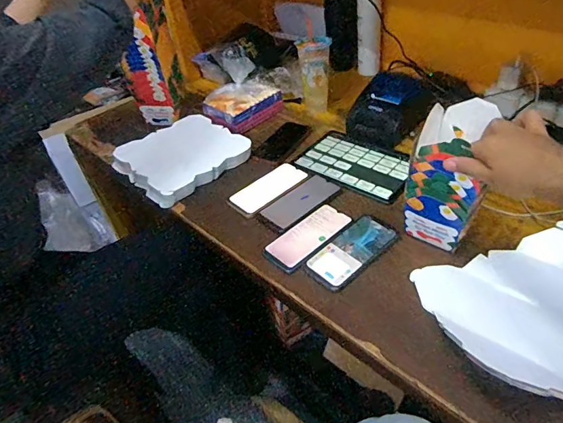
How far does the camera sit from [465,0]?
3.117ft

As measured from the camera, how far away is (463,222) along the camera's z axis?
0.616 m

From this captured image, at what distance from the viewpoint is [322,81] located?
1.004 metres

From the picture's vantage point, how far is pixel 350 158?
35.07 inches

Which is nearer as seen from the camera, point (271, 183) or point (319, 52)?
point (271, 183)

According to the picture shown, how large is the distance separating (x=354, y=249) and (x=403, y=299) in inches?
4.60

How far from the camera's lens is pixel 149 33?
2.993ft

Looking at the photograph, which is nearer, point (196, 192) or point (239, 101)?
point (196, 192)

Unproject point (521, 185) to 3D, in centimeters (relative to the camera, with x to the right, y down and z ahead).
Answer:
(27.5, -3.0, 45.9)

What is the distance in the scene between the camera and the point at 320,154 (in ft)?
2.988

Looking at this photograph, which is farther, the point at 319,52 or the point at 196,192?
the point at 319,52

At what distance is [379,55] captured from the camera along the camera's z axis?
1155mm

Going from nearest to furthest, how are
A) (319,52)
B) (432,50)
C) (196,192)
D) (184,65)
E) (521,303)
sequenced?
(521,303)
(196,192)
(319,52)
(432,50)
(184,65)

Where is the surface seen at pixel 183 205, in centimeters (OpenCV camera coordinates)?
(-19.6, -1.3, 83.8)

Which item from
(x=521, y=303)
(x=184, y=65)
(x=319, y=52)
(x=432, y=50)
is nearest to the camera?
(x=521, y=303)

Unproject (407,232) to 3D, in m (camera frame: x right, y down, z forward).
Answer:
(0.218, 0.036, 0.705)

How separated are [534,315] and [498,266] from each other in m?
0.083

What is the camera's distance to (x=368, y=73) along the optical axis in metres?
1.196

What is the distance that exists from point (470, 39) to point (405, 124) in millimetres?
325

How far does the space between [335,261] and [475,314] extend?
0.222 metres

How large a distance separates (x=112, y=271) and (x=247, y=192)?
416mm

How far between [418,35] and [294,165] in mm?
530

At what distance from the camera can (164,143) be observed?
3.148ft
